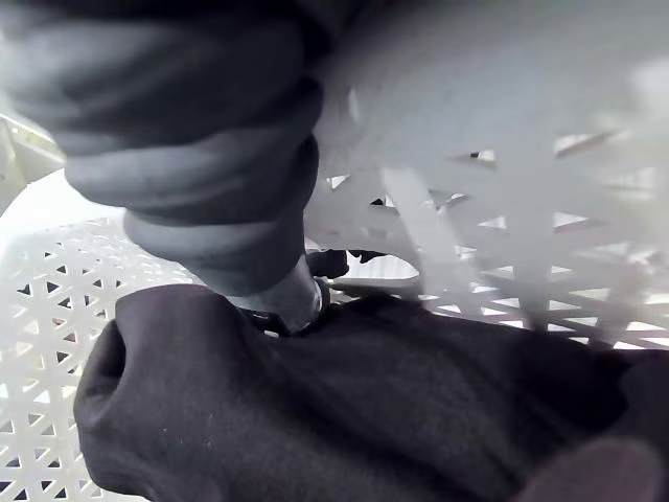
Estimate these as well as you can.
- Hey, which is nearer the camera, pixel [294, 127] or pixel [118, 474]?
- pixel [294, 127]
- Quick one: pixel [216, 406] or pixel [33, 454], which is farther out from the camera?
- pixel [33, 454]
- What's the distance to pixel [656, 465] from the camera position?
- about 66 mm
